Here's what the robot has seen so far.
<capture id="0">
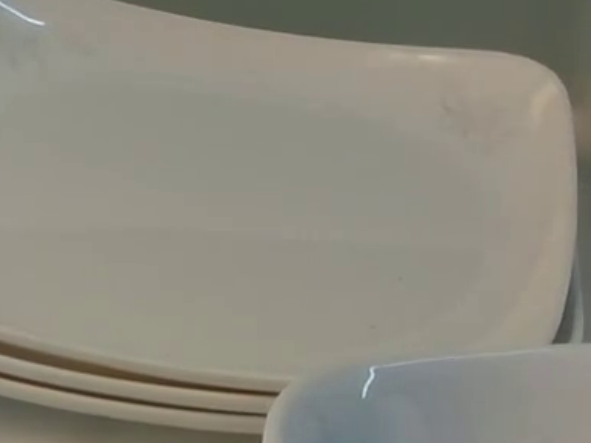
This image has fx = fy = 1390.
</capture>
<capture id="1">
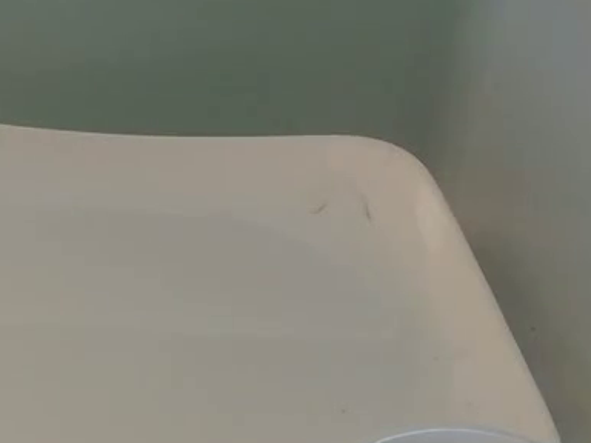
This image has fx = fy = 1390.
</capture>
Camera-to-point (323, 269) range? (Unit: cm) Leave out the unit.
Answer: 44.2
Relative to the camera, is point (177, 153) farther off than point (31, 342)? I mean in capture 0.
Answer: Yes
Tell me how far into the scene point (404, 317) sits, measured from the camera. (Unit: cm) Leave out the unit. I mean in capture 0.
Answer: 38.1
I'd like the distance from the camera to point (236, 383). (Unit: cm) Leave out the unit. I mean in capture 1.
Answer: 38.1
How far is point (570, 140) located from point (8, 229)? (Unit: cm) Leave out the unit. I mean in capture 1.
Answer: 19.1
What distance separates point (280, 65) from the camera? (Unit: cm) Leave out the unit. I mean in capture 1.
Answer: 55.1
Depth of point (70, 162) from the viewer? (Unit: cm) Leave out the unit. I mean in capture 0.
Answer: 43.2
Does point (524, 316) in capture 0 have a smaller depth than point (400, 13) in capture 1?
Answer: Yes
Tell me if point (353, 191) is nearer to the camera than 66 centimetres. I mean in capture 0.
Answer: Yes
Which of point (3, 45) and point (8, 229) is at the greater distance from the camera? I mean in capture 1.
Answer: point (3, 45)
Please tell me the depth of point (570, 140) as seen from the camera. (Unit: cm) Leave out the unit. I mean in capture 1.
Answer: 48.9
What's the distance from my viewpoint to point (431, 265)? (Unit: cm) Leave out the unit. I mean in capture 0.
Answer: 40.6
